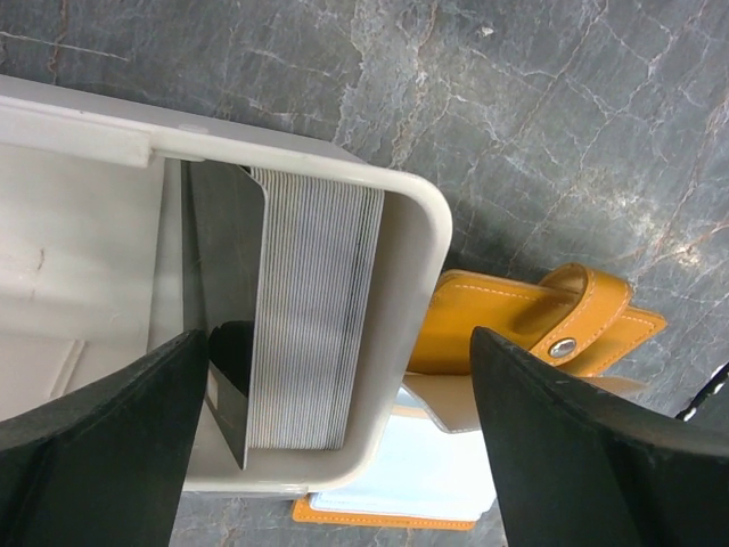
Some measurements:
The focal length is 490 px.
From where the camera stands, is the spot at pixel (345, 378) or the tray at (411, 228) closer?
Answer:
Comparing the spot at pixel (345, 378) and the tray at (411, 228), the smaller distance from the camera belongs to the tray at (411, 228).
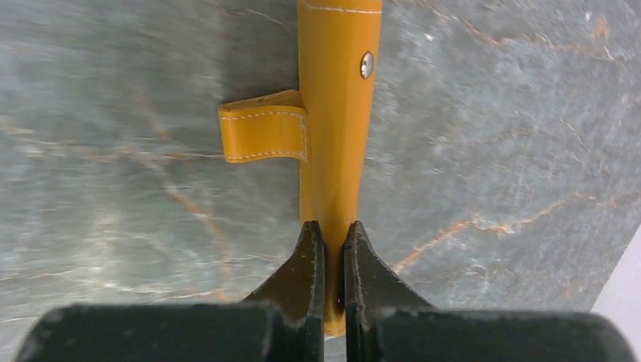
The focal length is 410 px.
From where the camera stands, is the folded orange-tan card holder at (335, 97) or the spot at pixel (560, 55) closer?
Answer:
Comparing the folded orange-tan card holder at (335, 97) and the spot at pixel (560, 55), the smaller distance from the camera belongs to the folded orange-tan card holder at (335, 97).
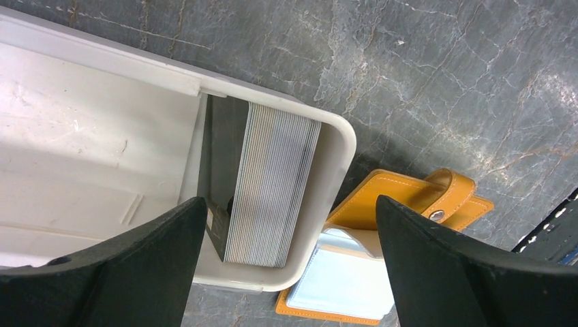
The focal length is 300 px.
From where the camera stands, is the spot at pixel (153, 50) or the white tray at (337, 157) closer?
Answer:
Comparing the spot at pixel (153, 50) and the white tray at (337, 157), the smaller distance from the camera belongs to the white tray at (337, 157).
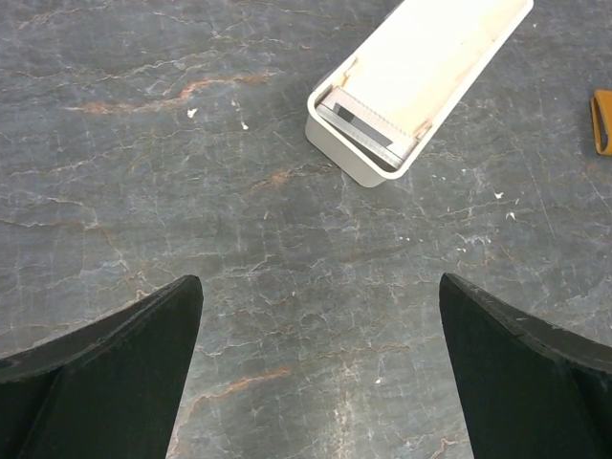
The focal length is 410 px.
From where the camera stands, is the long white tray at (432, 57) or the spot at pixel (239, 285) closer?
Answer:
Comparing the long white tray at (432, 57) and the spot at pixel (239, 285), the smaller distance from the camera belongs to the spot at pixel (239, 285).
